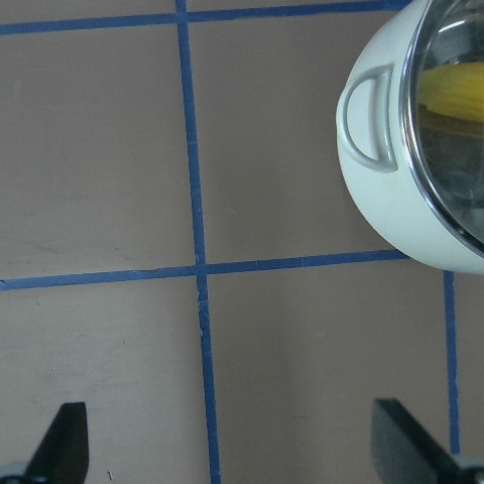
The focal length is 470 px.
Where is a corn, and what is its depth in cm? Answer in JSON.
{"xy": [463, 91], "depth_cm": 35.8}
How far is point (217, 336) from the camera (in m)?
0.448
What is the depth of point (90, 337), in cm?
44.5
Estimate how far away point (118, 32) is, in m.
0.434
